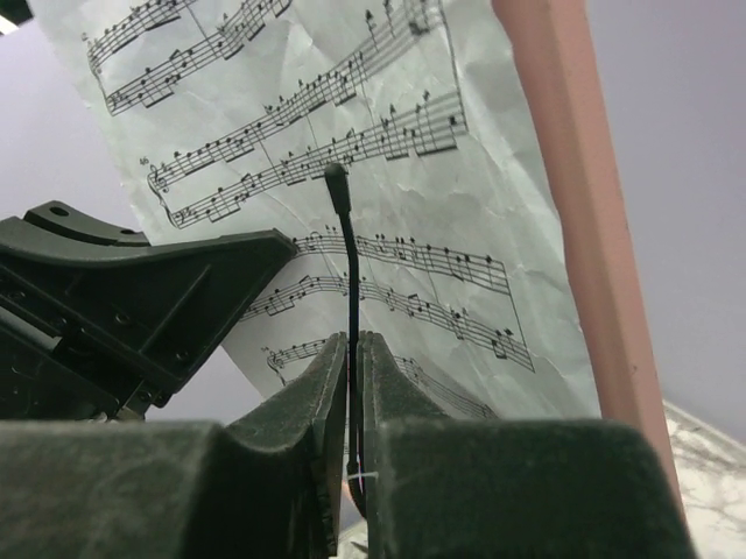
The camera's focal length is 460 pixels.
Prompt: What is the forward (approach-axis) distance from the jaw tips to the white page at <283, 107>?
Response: 7.4 cm forward.

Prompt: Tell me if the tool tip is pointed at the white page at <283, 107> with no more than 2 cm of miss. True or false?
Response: False.

